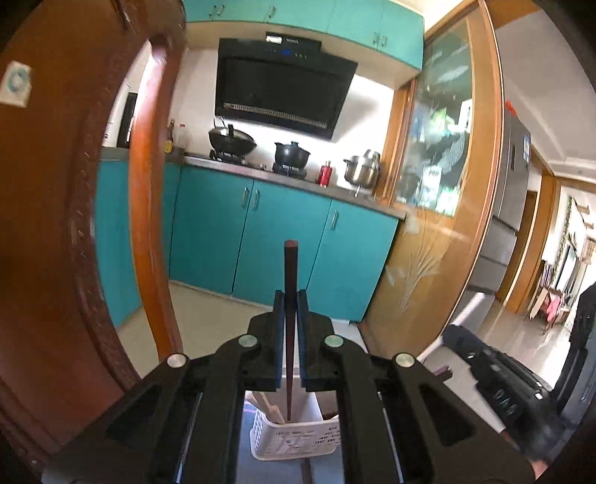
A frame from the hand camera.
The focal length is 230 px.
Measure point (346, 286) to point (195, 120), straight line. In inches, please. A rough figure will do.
64 in
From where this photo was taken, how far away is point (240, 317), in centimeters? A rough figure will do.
122 cm
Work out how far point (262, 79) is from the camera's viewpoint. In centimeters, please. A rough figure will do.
124 cm
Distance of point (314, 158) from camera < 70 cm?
No
